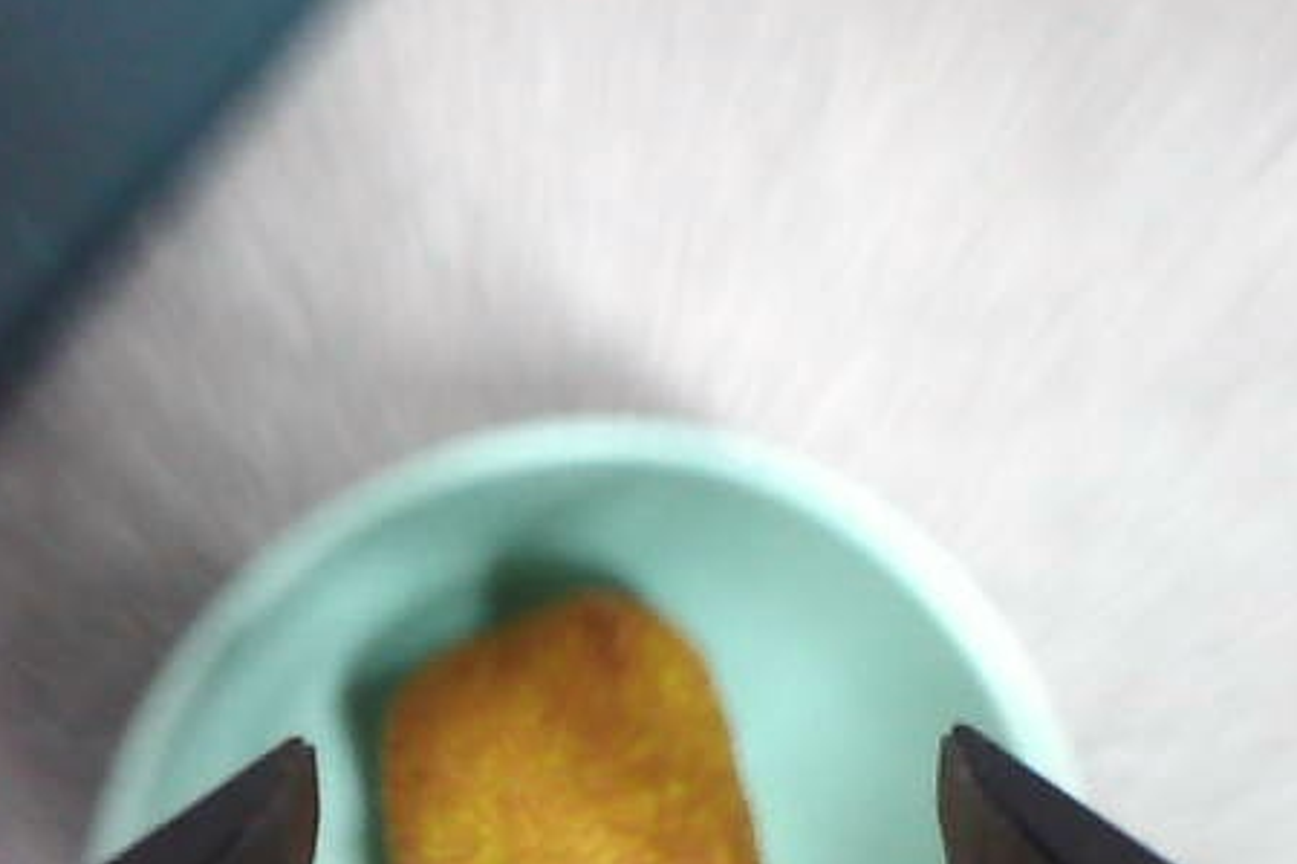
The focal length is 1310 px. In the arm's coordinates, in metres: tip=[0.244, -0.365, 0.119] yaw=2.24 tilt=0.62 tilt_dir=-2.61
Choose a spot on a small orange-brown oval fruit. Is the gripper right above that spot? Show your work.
Small orange-brown oval fruit: pixel (576, 859)
Going straight down, the gripper lands at: (607, 777)
Gap right in the picture ~ -0.004 m
Gap up in the picture ~ -0.010 m
Picture right, in the arm's axes = (cos(yaw), sin(yaw)) = (cos(2.24), sin(2.24)) = (-0.620, 0.784)
Picture up, in the arm's axes = (-sin(yaw), cos(yaw)) = (-0.784, -0.620)
Move = gap right * picture right + gap up * picture up = -0.004 * (-0.620, 0.784) + (-0.010) * (-0.784, -0.620) = (0.010, 0.003) m
Target = tip + move = (0.244, -0.365) + (0.010, 0.003) = (0.254, -0.362) m
Length of the move = sqrt(0.010**2 + 0.003**2) = 0.010 m
Lined up (within 0.02 m)? 0.010 < 0.02, so yes
